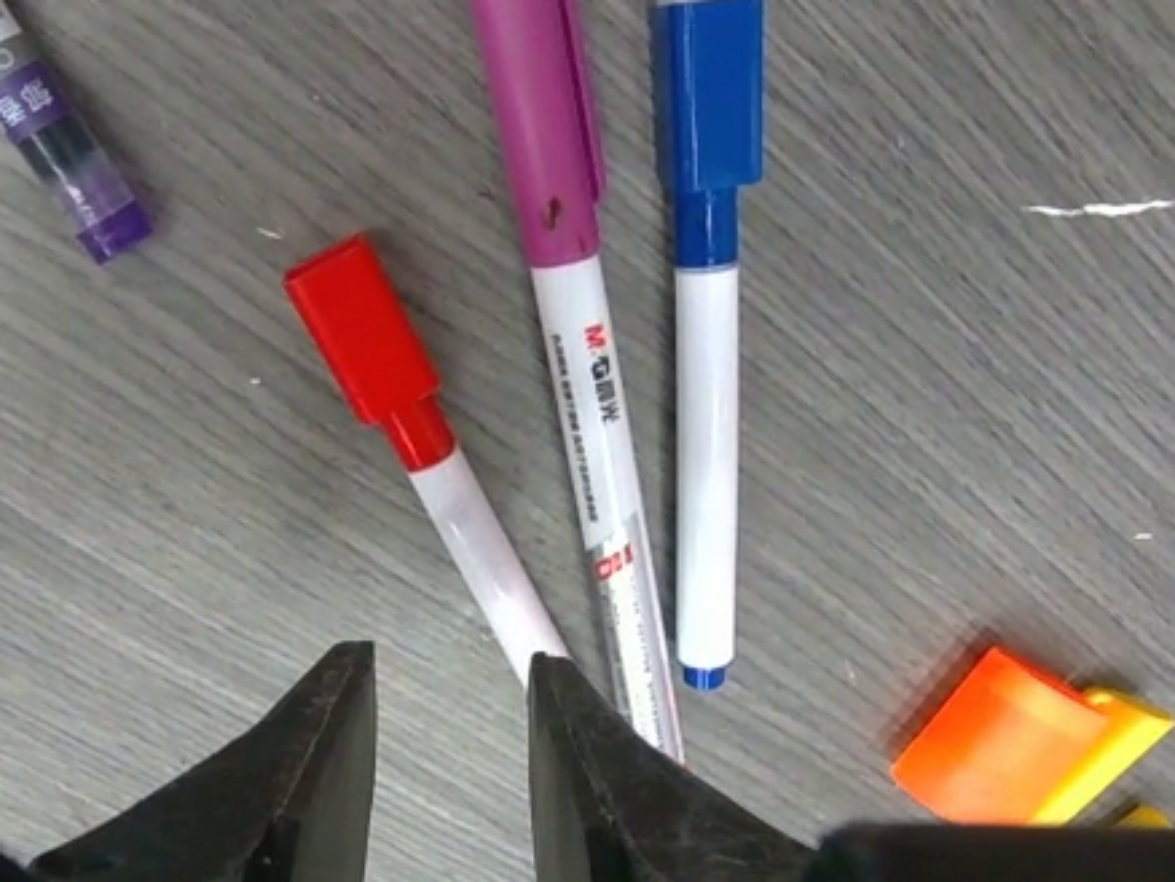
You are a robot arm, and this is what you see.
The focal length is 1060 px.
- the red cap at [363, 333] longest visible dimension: 3 cm
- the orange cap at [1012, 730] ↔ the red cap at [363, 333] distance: 13 cm
